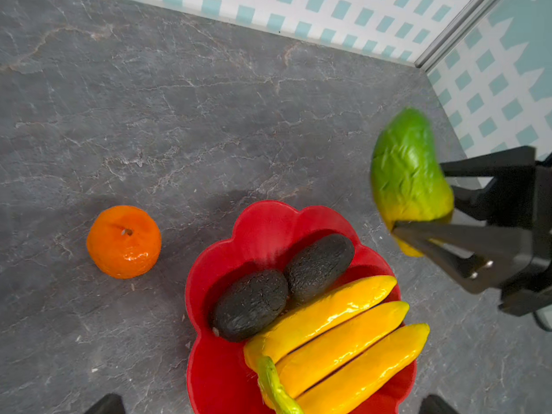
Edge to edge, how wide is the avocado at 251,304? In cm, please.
4.8 centimetres.
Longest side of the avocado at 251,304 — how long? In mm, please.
86 millimetres.
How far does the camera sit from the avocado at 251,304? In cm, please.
26.8 centimetres.
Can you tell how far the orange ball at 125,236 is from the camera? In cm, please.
25.1 centimetres.
